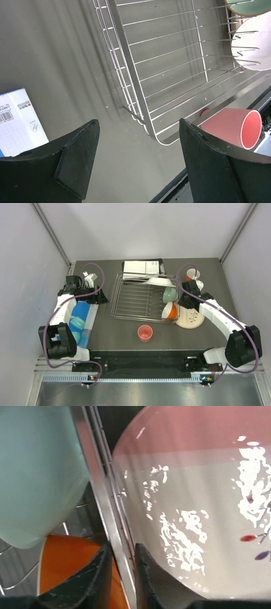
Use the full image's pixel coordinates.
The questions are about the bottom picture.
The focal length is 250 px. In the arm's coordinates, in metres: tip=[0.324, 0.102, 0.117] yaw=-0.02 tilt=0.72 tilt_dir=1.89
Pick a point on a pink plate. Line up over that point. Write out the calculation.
Pink plate: pixel (225, 480)
Spot straight below the gripper: (154, 515)
Gap right in the picture ≈ 0.063 m
Gap up in the picture ≈ 0.035 m
Picture right, in the arm's axes = (cos(yaw), sin(yaw)) = (cos(-0.02), sin(-0.02)) = (1.000, -0.020)
Picture up, in the arm's axes = (-sin(yaw), cos(yaw)) = (0.020, 1.000)
Move = gap right · picture right + gap up · picture up = 0.063 · (1.000, -0.020) + 0.035 · (0.020, 1.000) = (0.064, 0.034) m
Target = tip + move = (0.324, 0.102) + (0.064, 0.034) = (0.388, 0.136) m
Length of the move = √(0.064² + 0.034²) = 0.072 m
Already lined up (within 0.02 m)? 0.072 ≥ 0.02, so no
